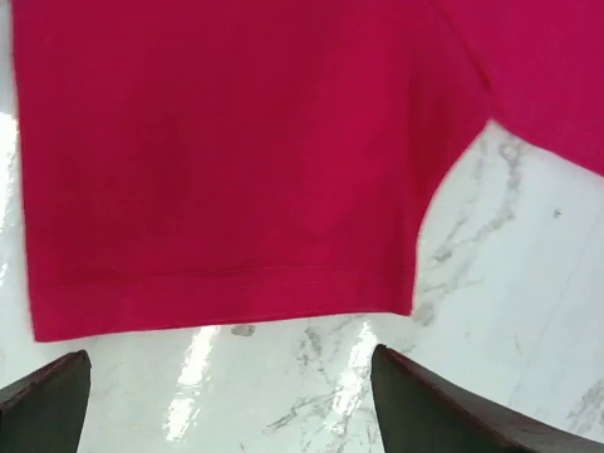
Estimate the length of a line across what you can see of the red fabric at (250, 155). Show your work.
Real span ≈ 18.5 cm
Endpoints: (23, 170), (469, 141)
Span in the image = √((469 - 23)² + (170 - 141)²) = 447 px
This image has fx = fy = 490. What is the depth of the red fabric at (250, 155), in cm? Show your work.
Distance from the camera = focal length × real span / span in the image = 490 × 18.5 / 447 = 20.3 cm
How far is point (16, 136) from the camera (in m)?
0.176
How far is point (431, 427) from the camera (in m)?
0.105
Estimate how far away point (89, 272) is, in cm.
19.5
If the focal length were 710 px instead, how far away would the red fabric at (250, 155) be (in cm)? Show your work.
Distance from the camera = focal length × real span / span in the image = 710 × 18.5 / 447 = 29.4 cm
